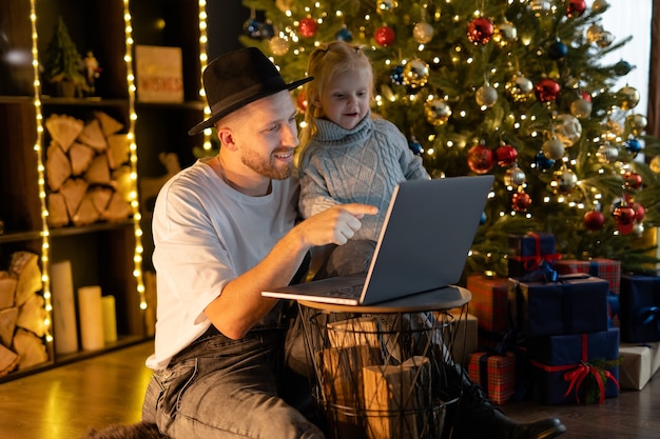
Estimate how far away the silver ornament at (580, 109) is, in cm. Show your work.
Opposite edges: (570, 107), (591, 107)
Actual size: about 9.0 cm
Size in the image = 591 - 570 = 21 px
Focal length: about 890 px
Distance from the camera = focal length * actual size / size in the image = 890 * 9.0 / 21 = 381.4 cm
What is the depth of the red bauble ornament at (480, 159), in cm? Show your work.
Opposite edges: (480, 144), (480, 174)
Actual size: about 11.6 cm
Size in the image = 174 - 144 = 30 px
Distance from the camera = focal length * actual size / size in the image = 890 * 11.6 / 30 = 344.1 cm
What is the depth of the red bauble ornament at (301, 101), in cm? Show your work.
Opposite edges: (300, 88), (302, 111)
Actual size: about 9.2 cm
Size in the image = sqrt((302 - 300)^2 + (111 - 88)^2) = 23 px
Distance from the camera = focal length * actual size / size in the image = 890 * 9.2 / 23 = 356.0 cm
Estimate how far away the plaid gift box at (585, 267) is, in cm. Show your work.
Opposite edges: (555, 262), (620, 286)
Actual size: about 26.1 cm
Size in the image = sqrt((620 - 555)^2 + (286 - 262)^2) = 69 px
Distance from the camera = focal length * actual size / size in the image = 890 * 26.1 / 69 = 336.7 cm
